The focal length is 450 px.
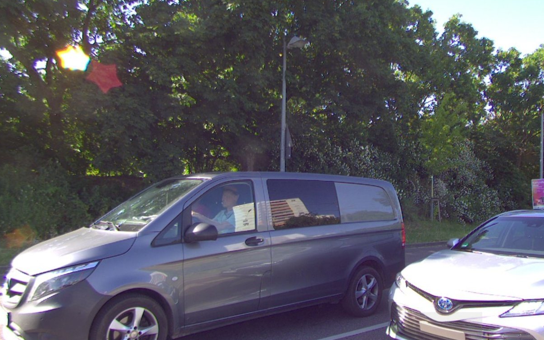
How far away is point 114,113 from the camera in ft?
39.4

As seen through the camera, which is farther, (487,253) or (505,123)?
(505,123)

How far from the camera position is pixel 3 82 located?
11656 millimetres

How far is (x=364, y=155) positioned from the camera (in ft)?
70.7

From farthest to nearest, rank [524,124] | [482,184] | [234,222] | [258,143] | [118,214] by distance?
[524,124] → [482,184] → [258,143] → [118,214] → [234,222]

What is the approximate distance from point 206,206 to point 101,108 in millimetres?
8438

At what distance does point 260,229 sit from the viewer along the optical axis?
16.0ft

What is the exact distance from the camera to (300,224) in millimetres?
5186

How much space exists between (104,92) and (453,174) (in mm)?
20713

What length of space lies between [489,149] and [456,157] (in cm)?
774

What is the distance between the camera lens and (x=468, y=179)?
1014 inches

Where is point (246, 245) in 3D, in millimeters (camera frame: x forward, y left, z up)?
(4698, 266, -773)

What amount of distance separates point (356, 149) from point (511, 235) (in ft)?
51.3

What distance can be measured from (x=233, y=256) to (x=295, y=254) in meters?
0.83

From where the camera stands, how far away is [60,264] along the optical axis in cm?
382

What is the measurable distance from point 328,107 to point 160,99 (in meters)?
5.44

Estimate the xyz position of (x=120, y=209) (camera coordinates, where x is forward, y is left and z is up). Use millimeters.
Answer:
(5376, 1789, -457)

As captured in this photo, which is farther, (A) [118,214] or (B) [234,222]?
(A) [118,214]

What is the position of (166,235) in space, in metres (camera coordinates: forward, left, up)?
(4.28, 1.00, -0.60)

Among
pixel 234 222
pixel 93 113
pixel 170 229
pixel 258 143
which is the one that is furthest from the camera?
pixel 258 143

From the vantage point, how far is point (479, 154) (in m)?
30.3

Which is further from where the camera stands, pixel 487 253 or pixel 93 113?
pixel 93 113

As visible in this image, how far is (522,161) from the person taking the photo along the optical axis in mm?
29985
